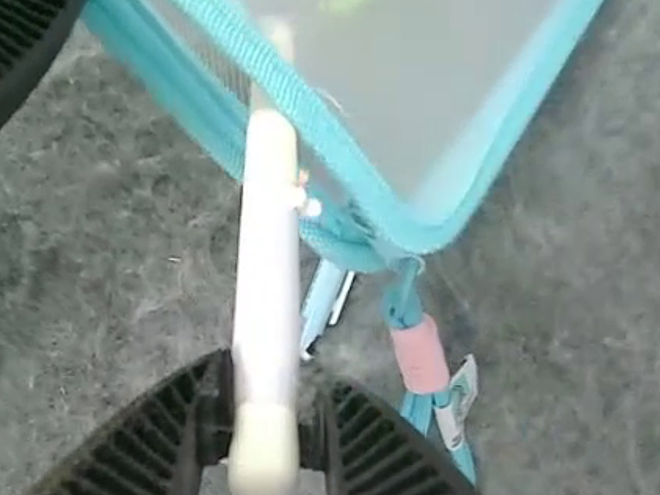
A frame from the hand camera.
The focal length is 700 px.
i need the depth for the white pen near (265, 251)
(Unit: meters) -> around 0.147 m
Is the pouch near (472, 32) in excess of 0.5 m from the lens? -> no
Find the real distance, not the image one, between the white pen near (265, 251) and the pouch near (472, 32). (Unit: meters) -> around 0.141 m
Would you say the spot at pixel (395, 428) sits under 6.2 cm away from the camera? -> no
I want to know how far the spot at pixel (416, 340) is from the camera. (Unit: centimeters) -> around 23.6 cm
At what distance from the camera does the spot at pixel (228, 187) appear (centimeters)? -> around 27.4 cm
